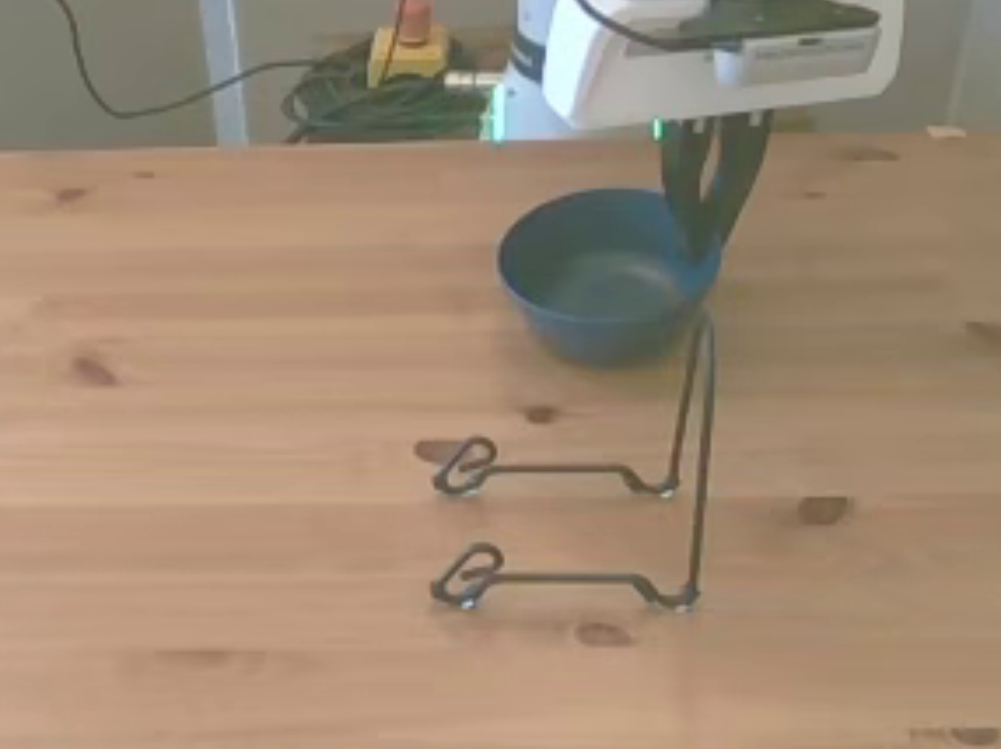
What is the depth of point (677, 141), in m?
0.750
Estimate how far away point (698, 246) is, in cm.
77.2
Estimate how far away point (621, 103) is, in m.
0.700
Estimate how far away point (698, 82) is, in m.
0.708
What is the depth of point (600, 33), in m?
0.669
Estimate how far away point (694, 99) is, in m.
0.713
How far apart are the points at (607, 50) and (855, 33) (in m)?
0.147
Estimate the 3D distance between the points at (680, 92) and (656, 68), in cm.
2.2
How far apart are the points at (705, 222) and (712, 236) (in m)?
0.014
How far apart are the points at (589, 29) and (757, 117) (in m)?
0.129
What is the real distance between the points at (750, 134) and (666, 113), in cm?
6.2
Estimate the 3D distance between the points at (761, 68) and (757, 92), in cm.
1.4
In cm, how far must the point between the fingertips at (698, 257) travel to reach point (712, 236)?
2.0
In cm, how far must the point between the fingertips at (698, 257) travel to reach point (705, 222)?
3.2
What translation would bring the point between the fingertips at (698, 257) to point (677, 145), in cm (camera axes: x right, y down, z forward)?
-2.0, -6.2, -3.8
